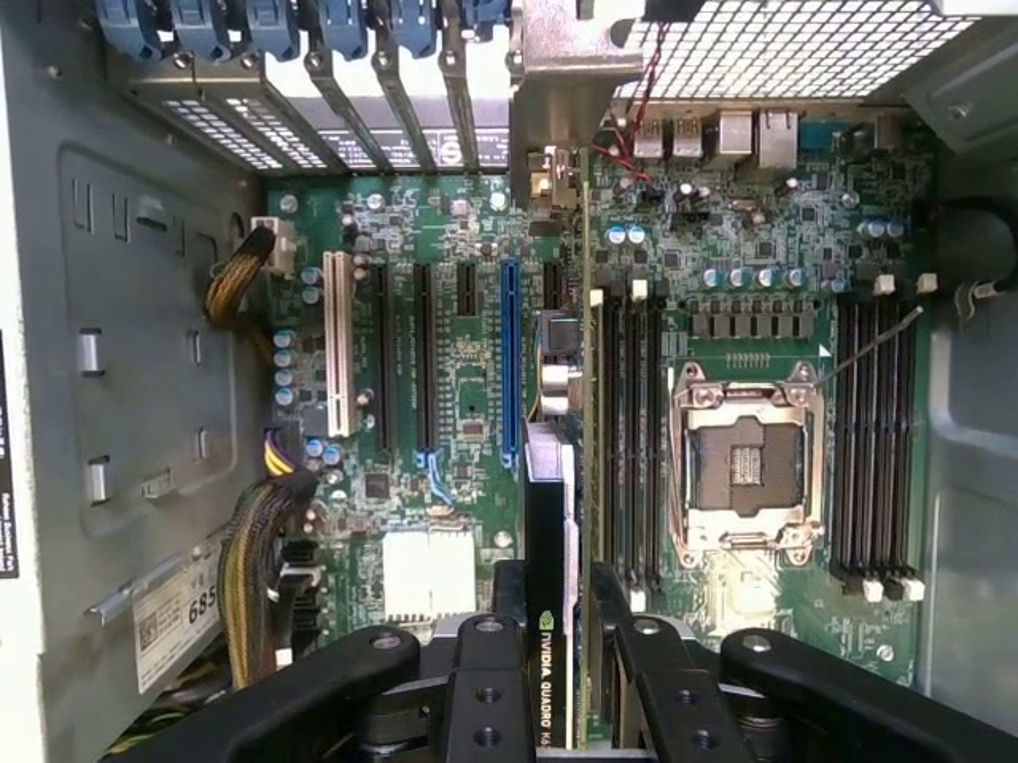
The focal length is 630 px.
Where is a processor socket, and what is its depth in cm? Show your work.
Location: (743, 437)
Edge pixels: (746, 382), (746, 549)
Size in the image = 549 - 382 = 167 px
Physical size ≈ 8.3 cm
Distance = focal length * physical size / size in the image = 630 * 8.3 / 167 = 31.3 cm
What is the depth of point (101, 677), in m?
0.190
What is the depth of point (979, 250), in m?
0.276
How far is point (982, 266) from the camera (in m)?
0.275
